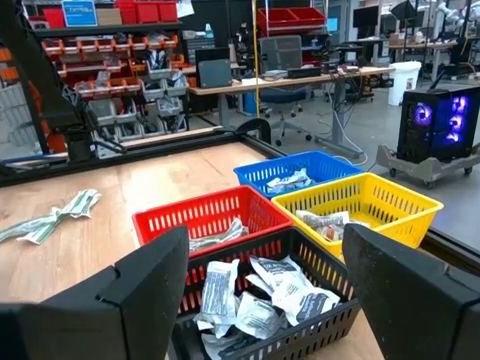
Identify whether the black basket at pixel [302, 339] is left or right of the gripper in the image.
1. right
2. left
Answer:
1
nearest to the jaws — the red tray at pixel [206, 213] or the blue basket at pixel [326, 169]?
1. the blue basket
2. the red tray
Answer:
2
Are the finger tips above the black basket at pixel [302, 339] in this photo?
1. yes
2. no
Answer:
1
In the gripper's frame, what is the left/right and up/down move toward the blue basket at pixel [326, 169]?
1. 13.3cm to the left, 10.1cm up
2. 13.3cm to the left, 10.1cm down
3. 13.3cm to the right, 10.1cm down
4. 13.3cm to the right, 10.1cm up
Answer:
3
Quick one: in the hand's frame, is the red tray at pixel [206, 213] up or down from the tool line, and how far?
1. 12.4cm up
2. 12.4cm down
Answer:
2
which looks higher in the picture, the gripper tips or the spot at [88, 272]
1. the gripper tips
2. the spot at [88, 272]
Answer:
1
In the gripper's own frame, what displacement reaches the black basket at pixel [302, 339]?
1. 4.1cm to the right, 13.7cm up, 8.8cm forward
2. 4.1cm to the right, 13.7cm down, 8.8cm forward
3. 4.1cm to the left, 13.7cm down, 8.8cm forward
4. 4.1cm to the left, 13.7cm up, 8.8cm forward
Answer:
2
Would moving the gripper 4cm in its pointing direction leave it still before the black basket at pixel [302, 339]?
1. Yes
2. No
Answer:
1
